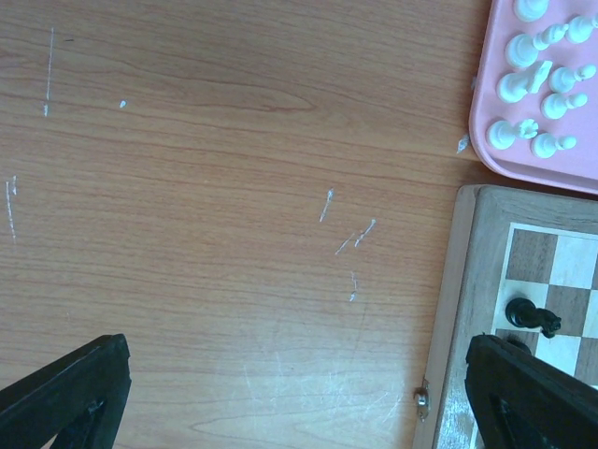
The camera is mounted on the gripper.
Query: Am I, at my fingertips, closer than 10 centimetres to the pink tray located at (x=485, y=154)? Reply YES or NO.
Result: NO
